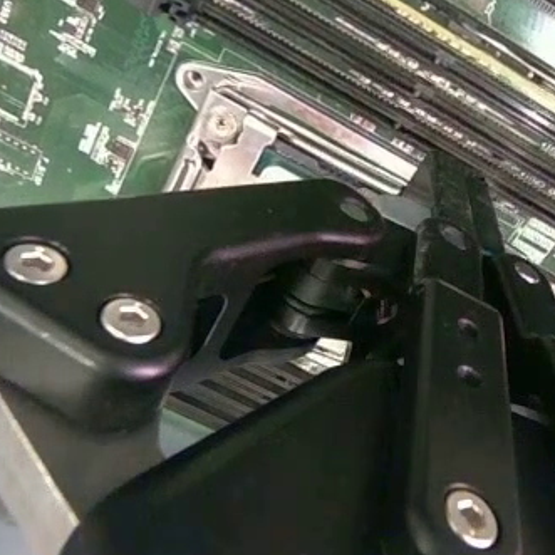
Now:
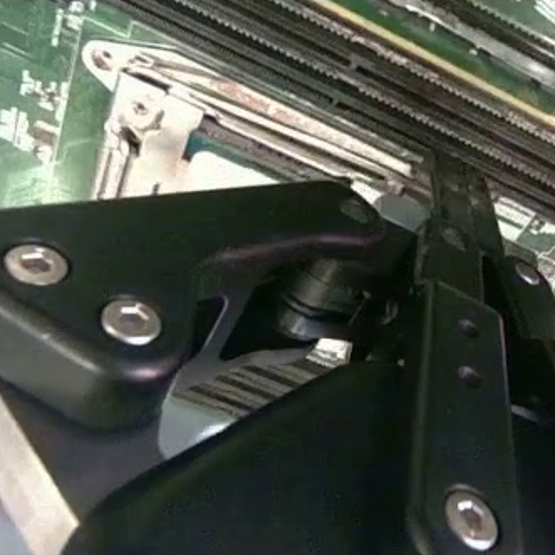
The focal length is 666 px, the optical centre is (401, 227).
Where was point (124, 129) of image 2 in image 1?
[202, 145]
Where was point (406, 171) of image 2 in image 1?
hidden
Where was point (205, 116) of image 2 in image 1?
[278, 135]
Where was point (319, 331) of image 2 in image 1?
on the gripper
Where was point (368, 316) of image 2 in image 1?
on the gripper
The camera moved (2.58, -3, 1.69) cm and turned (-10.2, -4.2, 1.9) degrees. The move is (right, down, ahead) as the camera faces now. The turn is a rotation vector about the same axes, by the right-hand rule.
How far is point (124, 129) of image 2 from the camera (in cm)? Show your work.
Match in image 1: (202, 145)
Lens distortion: small
Without the rotation = (202, 145) rotated by (10.2, 4.2, -1.9) degrees = (243, 30)
Shift in x = 243 - 124 = 119 px
Pixels from centre = 243 - 401 = -158 px
Depth = (focal length × move right - pixels from centre × move ahead) / shift = (666 × 2.58 - (-158) × 1.69) / 119 = (1718.28 - (-267.02)) / 119 = 1985.3 / 119 = 16.7 cm
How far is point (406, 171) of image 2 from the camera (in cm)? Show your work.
Match in image 1: hidden, so can't triangulate
Estimated depth ≈ 16.6 cm
